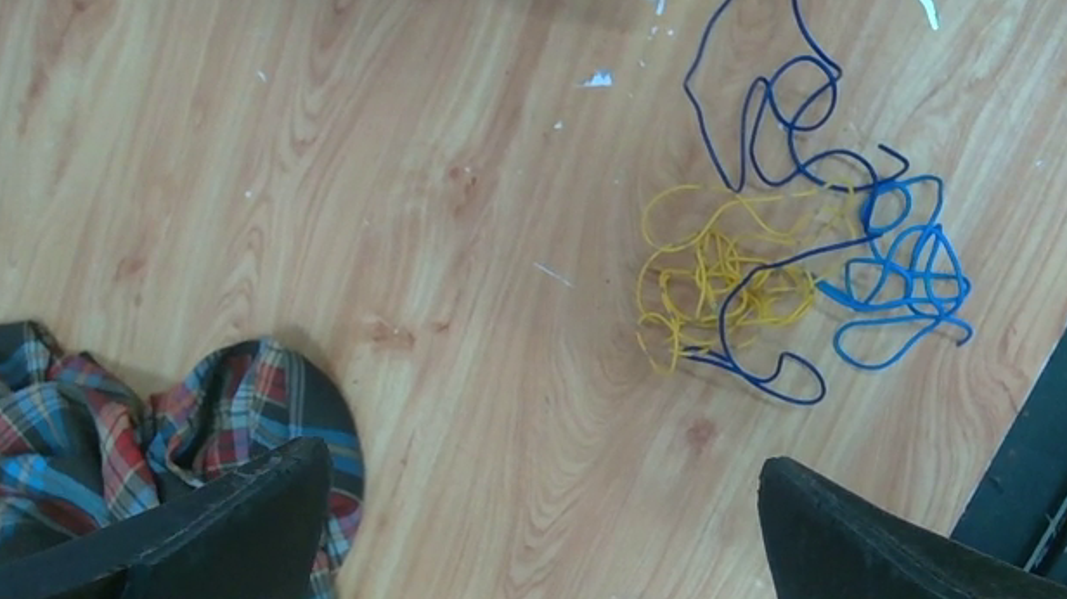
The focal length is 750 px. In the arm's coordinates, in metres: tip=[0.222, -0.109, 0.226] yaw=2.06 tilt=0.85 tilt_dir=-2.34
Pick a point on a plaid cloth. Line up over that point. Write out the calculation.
Plaid cloth: pixel (9, 450)
Going straight down, the gripper lands at: (700, 377)
Gap right in the picture ≈ -0.374 m
Gap up in the picture ≈ -0.054 m
Picture right, in the arm's axes = (cos(yaw), sin(yaw)) = (cos(2.06), sin(2.06)) = (-0.470, 0.883)
Picture up, in the arm's axes = (-sin(yaw), cos(yaw)) = (-0.883, -0.470)
Move = gap right × picture right + gap up × picture up = -0.374 × (-0.470, 0.883) + (-0.054) × (-0.883, -0.470) = (0.223, -0.305) m
Target = tip + move = (0.222, -0.109) + (0.223, -0.305) = (0.445, -0.414) m
Distance to move = √(0.223² + (-0.305)²) = 0.378 m
Lined up before the move (within 0.02 m)? 0.378 ≥ 0.02, so no
